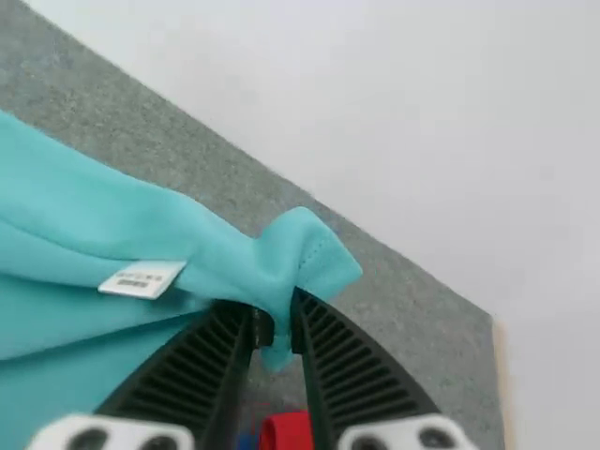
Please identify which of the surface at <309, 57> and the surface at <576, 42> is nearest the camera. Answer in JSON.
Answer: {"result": "surface at <576, 42>"}
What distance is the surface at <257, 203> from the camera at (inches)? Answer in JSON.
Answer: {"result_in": 21.8}
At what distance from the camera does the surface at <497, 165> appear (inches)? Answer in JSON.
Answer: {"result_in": 20.9}
